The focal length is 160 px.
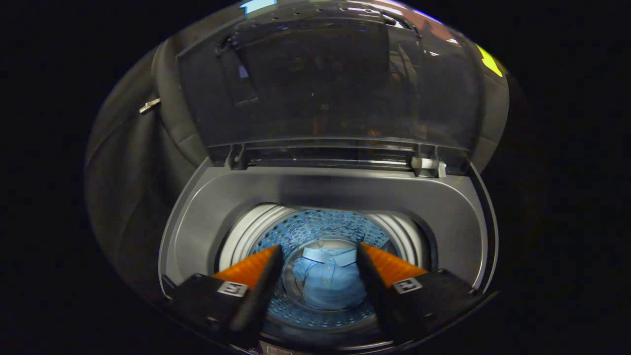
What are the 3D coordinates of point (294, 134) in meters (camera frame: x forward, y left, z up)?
(0.169, 0.028, 0.063)

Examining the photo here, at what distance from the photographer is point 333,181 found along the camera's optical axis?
0.568 ft

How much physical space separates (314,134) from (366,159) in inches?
2.61

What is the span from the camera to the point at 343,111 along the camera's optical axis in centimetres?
14.2

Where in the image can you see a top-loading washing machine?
[207, 207]

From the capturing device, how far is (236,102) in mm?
143

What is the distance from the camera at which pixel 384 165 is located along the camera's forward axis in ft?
0.55

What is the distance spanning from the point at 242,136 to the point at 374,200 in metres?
0.19

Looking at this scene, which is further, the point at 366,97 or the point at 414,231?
the point at 414,231

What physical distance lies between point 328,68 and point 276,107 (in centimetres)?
7.0

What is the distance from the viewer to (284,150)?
18.6 centimetres

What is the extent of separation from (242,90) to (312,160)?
125 mm

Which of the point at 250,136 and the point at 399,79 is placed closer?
the point at 399,79

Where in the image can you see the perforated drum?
(320,222)

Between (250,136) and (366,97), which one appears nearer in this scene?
(366,97)

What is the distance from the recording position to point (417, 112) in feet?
0.40

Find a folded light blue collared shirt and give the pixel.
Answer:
[329,278]

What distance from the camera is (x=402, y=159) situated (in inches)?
6.51

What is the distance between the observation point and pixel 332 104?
138mm

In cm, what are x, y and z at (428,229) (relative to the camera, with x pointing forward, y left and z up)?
(16.4, -13.7, -6.5)

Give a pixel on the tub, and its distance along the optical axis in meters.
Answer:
[443, 207], 0.143 meters
